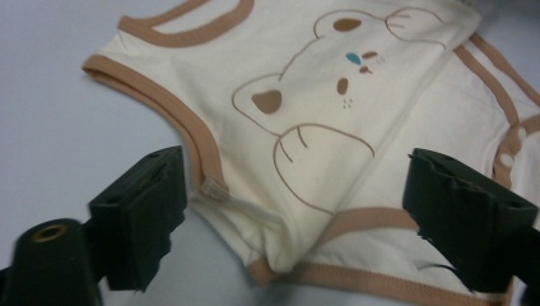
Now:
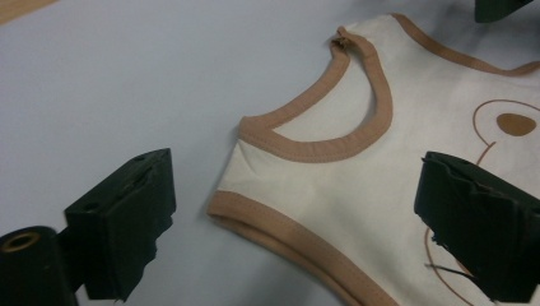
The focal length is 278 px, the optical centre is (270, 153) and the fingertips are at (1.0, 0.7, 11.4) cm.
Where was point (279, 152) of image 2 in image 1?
[150, 40]
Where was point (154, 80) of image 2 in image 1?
out of view
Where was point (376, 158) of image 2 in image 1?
[224, 45]
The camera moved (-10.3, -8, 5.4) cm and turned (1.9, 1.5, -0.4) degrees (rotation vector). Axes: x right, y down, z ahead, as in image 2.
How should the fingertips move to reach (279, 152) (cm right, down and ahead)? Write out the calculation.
In image 1: (150, 40)
Lens distortion: small
Without the rotation = (150, 40) rotated by (-1.9, -1.5, 0.4) degrees = (144, 49)
Disparity in x = 144 − 279 = -135 px
Pixels from centre = 144 − 270 = -126 px
Depth = (focal length × move right − pixels from centre × move ahead) ÷ disparity = (278 × (-10.3) − (-126) × 5.4) ÷ (-135) = (-2863.4 − (-680.4)) ÷ (-135) = -2183 ÷ (-135) = 16.2 cm
Right of the camera = (x − centre x) × depth ÷ focal length = (279 − 270) × 16.2 ÷ 278 = 0.5 cm
Down from the camera = (y − centre y) × depth ÷ focal length = (152 − 153) × 16.2 ÷ 278 = -0.1 cm
Offset = (right, down, depth) − fingertips = (0.5, -0.1, 16.2) − (1.0, 0.7, 11.4) = (-0.5, -0.8, 4.8) cm
Would the fingertips close on that exact spot? no
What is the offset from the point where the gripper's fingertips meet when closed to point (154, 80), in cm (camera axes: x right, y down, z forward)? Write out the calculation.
In image 1: out of view, so can't triangulate
Depth ≈ 18.0 cm
Right of the camera = (x − centre x) × depth ÷ focal length = (154 − 270) × 18.0 ÷ 278 = -7.5 cm
Down from the camera = (y − centre y) × depth ÷ focal length = (80 − 153) × 18.0 ÷ 278 = -4.7 cm
Offset = (right, down, depth) − fingertips = (-7.5, -4.7, 18.0) − (1.0, 0.7, 11.4) = (-8.5, -5.4, 6.6) cm
Would the fingertips close on that exact spot? no
